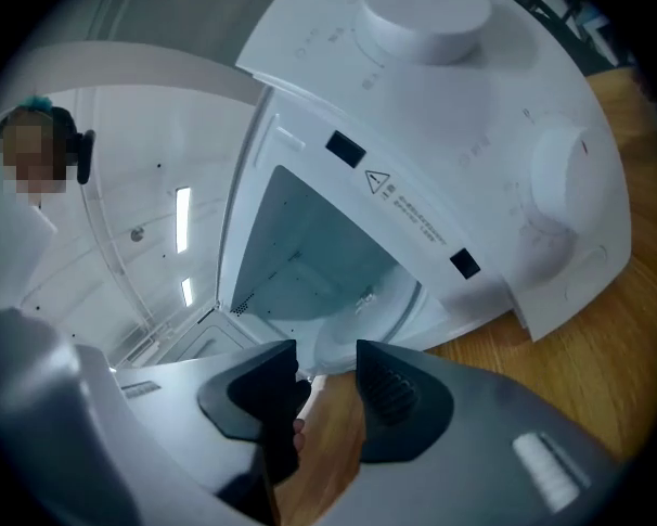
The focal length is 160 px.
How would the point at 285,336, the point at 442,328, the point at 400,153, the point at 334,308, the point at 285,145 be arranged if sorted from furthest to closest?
the point at 334,308, the point at 285,336, the point at 442,328, the point at 285,145, the point at 400,153

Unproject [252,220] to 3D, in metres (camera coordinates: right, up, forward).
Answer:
(-0.069, 0.038, 0.137)

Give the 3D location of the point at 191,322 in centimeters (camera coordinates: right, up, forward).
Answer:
(-24.2, -10.6, 22.9)

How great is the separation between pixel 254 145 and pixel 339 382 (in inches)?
12.55

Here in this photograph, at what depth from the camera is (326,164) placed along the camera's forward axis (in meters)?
0.090

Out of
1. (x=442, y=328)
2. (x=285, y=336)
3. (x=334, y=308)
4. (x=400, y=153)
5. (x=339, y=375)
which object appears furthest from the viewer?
(x=334, y=308)

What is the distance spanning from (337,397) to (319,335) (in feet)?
0.432

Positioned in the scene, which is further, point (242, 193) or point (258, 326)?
point (258, 326)

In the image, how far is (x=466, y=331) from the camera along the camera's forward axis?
110mm

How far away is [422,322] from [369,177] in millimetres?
127

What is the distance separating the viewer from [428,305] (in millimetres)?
129

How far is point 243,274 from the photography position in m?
0.218

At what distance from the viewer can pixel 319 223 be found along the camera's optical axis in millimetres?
391

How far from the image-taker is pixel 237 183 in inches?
4.71

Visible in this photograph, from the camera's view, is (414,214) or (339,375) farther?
(339,375)

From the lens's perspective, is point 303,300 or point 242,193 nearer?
point 242,193

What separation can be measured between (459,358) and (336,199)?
17.2 centimetres

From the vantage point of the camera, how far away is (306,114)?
75 millimetres

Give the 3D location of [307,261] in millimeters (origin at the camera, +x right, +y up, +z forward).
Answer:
(-60, 3, 458)

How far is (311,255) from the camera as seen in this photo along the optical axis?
449mm

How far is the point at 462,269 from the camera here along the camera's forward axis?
90mm

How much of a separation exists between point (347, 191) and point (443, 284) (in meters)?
0.092

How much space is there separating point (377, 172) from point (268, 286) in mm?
332
